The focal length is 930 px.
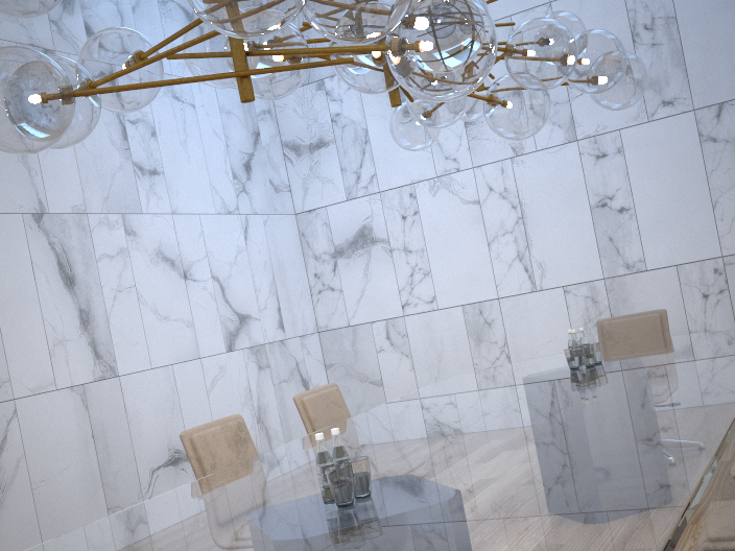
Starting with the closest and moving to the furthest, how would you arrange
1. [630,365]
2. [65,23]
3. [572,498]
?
[572,498]
[630,365]
[65,23]

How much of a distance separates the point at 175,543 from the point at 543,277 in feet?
20.7

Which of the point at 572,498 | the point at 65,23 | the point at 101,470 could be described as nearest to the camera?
the point at 572,498

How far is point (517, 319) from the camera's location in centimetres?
862

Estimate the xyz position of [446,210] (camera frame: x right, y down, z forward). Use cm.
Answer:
(75, -62, 888)

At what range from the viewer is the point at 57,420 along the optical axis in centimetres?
634

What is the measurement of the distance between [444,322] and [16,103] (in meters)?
6.86

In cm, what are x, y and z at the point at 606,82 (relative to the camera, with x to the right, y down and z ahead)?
(105, -84, 411)

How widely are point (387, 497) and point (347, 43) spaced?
1296mm

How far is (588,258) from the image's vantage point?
8.29 m

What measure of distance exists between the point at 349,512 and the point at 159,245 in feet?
17.8

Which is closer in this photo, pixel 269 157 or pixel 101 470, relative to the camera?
pixel 101 470

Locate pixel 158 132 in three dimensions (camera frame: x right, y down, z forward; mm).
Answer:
(-1783, -1220, 7930)

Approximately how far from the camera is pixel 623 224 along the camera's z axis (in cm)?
814

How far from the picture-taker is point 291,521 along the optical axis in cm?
262

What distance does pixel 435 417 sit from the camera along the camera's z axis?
425cm

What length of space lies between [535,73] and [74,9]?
16.0 ft

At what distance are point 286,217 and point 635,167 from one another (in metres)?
3.47

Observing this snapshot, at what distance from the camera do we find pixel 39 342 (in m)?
6.33

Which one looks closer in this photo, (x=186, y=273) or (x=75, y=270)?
(x=75, y=270)

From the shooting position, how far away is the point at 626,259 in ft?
26.7

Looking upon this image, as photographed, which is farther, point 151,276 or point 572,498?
point 151,276

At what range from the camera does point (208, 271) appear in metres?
8.16
